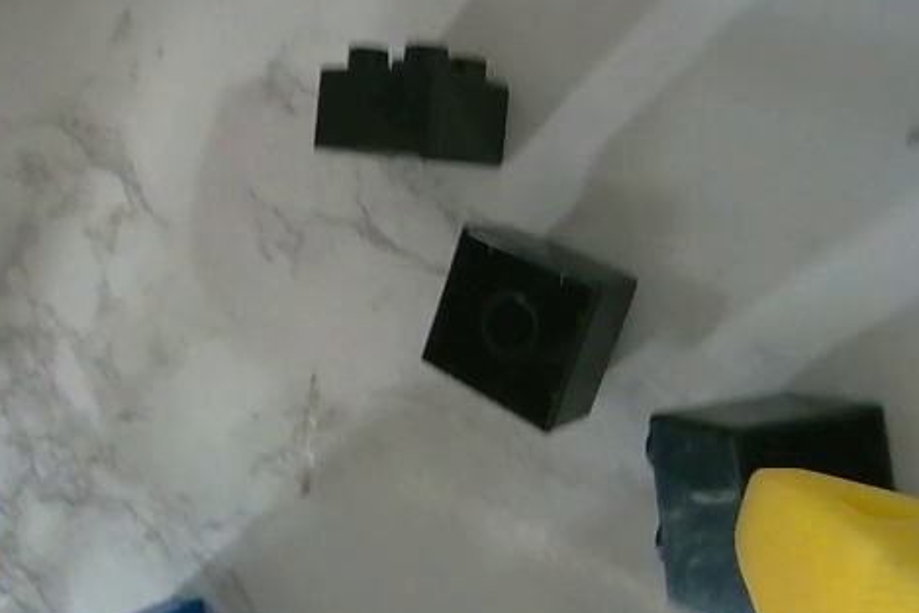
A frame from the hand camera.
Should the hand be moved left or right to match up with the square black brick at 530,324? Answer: Right
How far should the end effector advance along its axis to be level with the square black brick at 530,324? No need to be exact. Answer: About 6 centimeters
